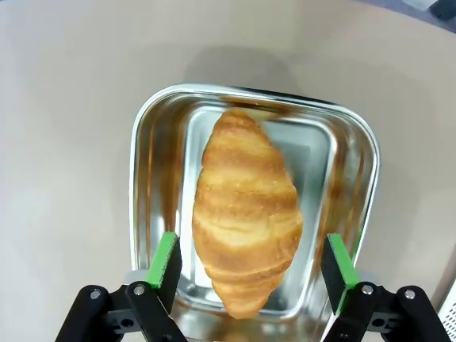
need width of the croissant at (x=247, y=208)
It measures about 6.4 centimeters.
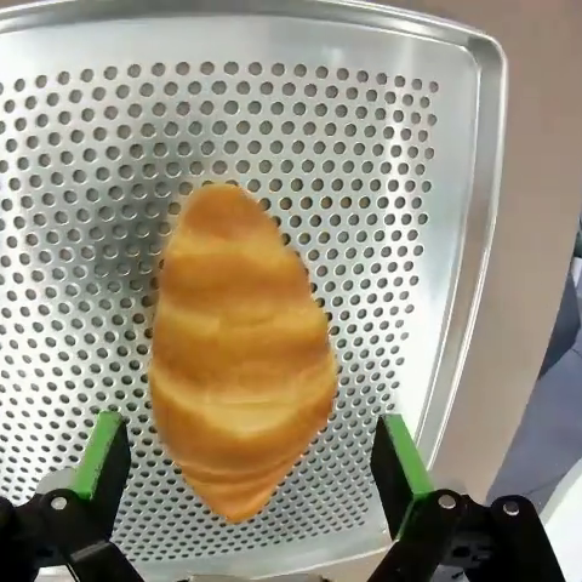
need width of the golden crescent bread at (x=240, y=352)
It measures about 6.4 centimeters.
